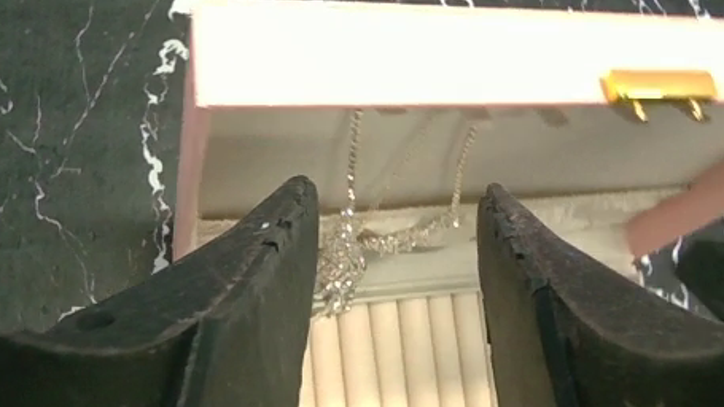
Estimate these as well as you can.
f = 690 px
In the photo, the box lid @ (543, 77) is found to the right of the gripper.
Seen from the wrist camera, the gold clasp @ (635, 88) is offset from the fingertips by 59mm right.
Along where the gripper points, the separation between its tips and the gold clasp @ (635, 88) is 31mm.
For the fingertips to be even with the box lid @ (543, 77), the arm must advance 31mm.
